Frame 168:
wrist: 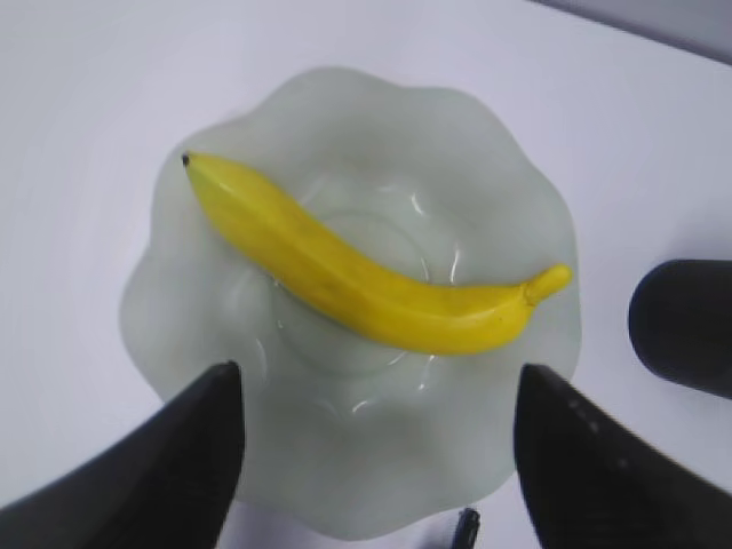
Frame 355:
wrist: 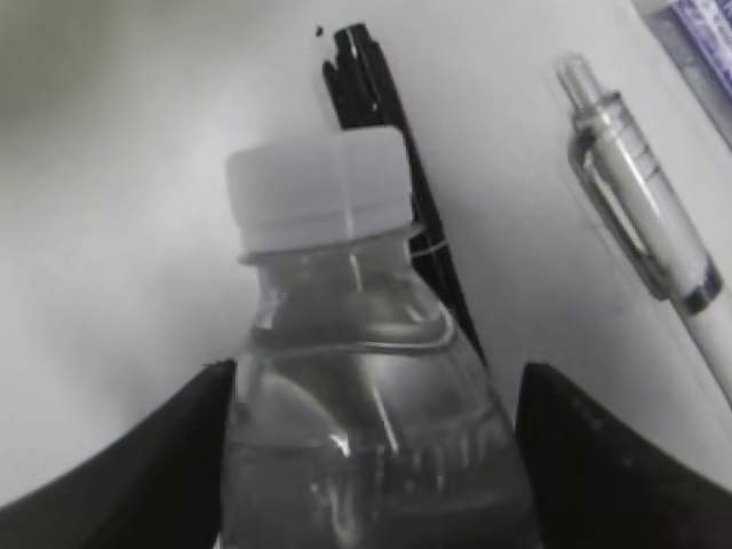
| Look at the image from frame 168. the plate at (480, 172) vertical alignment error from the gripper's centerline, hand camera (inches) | up 0.4 |
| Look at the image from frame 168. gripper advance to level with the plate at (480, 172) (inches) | 7.3 |
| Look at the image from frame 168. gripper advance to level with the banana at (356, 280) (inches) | 6.3 |
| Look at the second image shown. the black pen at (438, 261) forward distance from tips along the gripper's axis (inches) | 0.8 |
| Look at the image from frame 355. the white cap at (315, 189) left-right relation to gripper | left |
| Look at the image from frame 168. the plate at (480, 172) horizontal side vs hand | right |
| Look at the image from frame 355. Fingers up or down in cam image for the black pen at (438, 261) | up |
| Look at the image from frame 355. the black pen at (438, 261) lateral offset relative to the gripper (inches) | right 0.5 |
